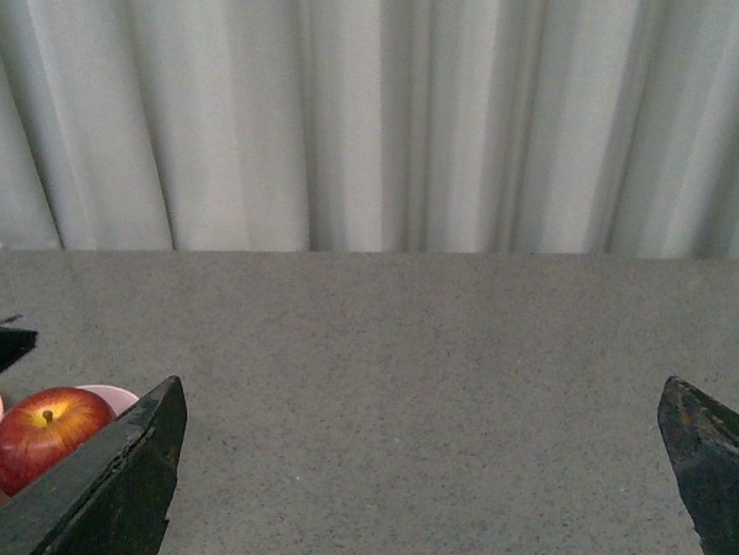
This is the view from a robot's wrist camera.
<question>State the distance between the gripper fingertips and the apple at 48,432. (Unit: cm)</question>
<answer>34.6</answer>
